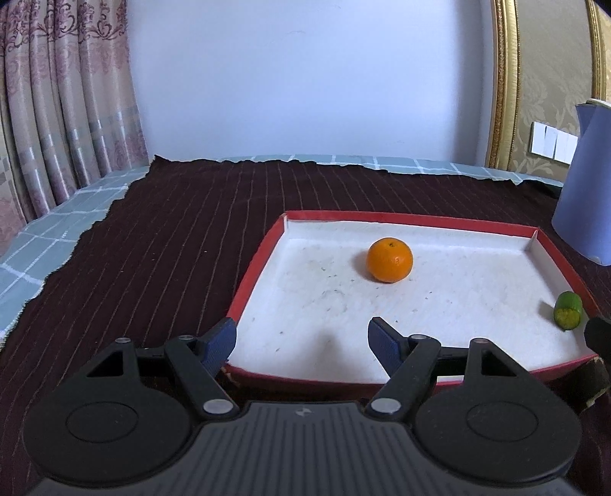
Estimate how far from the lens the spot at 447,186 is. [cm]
About 43.5 centimetres.
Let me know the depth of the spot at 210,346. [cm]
It's roughly 10.8 centimetres from the lens.
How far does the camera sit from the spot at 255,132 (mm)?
About 858 millimetres.
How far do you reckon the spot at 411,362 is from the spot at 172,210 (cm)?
41.3 centimetres
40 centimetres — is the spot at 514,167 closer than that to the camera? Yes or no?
no
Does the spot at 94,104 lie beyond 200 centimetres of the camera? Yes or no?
no
